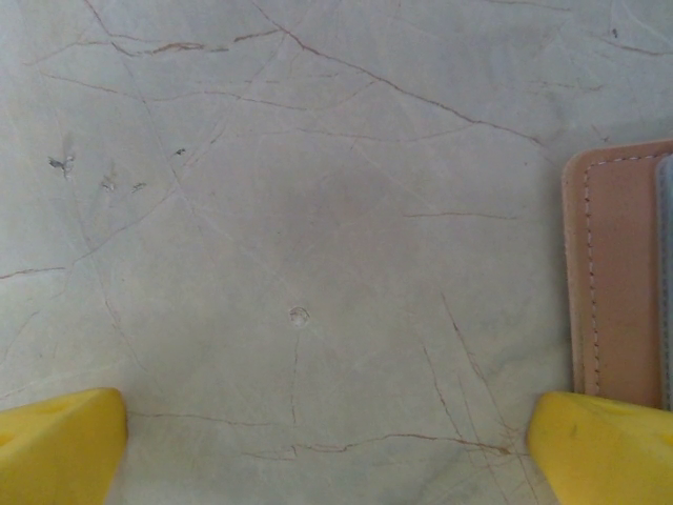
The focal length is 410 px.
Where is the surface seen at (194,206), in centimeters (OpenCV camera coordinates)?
(-3.0, -1.0, 9.0)

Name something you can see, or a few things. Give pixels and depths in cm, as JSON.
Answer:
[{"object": "card holder", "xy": [615, 274], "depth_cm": 8.5}]

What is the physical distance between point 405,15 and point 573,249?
6.0 cm

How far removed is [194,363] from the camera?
0.093 m

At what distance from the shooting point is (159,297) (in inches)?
3.61

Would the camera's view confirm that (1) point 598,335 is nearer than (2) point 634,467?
No

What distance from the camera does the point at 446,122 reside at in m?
0.086

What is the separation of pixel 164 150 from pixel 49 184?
1.07 inches

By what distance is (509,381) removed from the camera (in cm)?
9.0

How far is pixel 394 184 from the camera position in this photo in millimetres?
87

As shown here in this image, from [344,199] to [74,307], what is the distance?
66mm

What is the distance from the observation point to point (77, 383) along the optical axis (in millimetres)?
94

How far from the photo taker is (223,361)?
0.303ft

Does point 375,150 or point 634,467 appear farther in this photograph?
point 375,150

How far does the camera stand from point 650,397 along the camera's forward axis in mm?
85

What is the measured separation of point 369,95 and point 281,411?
72 mm

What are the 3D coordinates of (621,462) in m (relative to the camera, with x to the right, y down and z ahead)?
(0.049, 0.035, 0.068)
